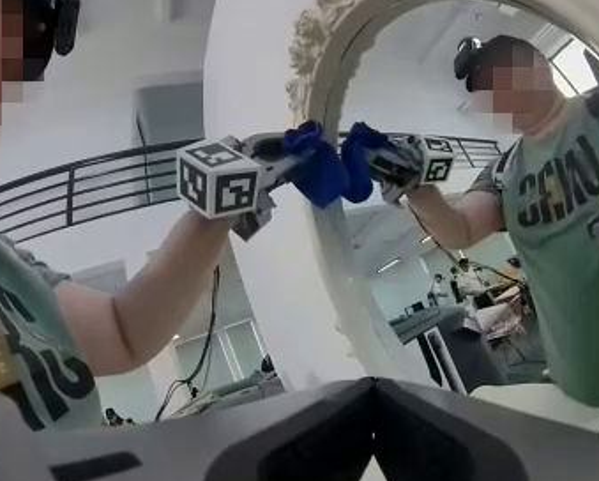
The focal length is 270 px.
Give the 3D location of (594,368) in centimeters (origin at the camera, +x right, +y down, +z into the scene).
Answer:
(54.9, 25.4, 28.3)

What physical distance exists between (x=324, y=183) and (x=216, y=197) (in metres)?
0.171

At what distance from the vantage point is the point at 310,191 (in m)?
0.429

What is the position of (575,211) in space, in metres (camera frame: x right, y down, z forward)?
(0.504, -0.061, 0.331)

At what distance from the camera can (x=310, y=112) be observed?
0.423 metres

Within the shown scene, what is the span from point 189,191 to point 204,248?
0.344ft

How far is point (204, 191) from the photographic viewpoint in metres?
0.309

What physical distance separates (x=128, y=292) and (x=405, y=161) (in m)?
0.479

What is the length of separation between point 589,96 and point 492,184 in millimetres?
313

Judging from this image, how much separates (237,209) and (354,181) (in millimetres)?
189

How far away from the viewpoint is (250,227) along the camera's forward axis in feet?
1.340

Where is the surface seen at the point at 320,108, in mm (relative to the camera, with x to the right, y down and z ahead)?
(28, -217, 419)

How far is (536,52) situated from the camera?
0.391m

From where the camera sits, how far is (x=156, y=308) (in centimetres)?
39.6

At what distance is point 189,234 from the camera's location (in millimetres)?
397

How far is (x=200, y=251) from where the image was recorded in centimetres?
40.4

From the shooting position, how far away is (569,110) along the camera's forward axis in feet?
1.109
